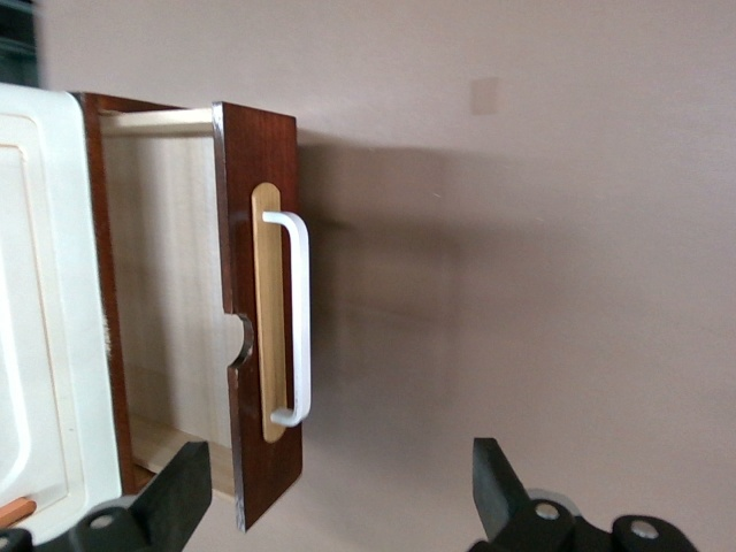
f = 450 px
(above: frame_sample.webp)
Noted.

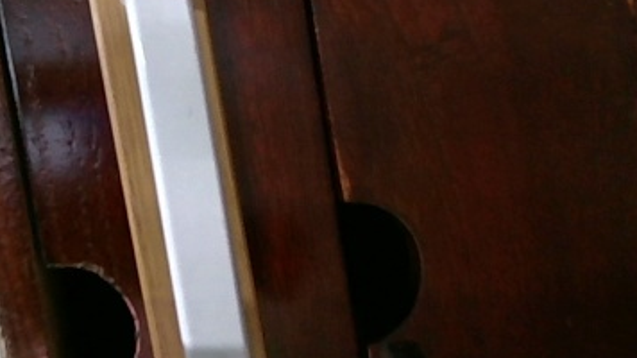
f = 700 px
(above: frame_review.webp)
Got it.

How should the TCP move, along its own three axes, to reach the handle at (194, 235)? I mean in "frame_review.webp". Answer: 0.2in right, 1.0in up, 0.4in back
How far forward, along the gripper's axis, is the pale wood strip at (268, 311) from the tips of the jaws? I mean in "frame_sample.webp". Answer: about 6.2in
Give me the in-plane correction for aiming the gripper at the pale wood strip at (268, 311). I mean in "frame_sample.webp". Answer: 2.4in left, 0.2in up
